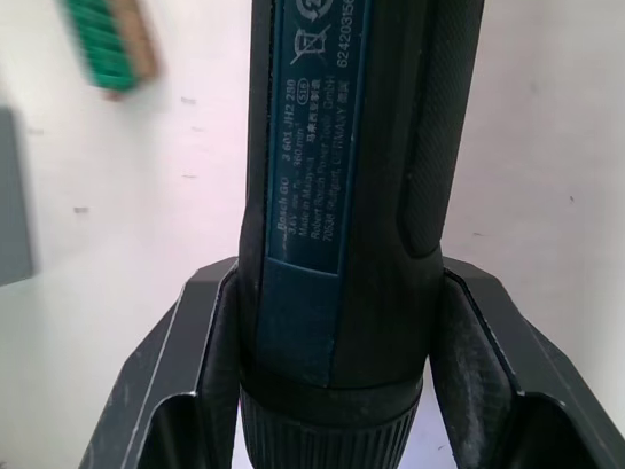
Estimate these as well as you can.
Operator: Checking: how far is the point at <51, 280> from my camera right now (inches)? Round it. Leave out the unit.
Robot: 7
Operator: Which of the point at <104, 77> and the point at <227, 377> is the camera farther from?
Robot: point at <104, 77>
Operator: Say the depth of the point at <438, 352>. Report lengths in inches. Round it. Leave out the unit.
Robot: 3
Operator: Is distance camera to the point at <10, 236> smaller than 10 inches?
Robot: yes
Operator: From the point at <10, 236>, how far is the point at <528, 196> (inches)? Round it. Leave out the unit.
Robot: 8
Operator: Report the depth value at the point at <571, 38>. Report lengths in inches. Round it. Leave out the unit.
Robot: 4
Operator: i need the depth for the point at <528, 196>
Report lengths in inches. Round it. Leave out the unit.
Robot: 4
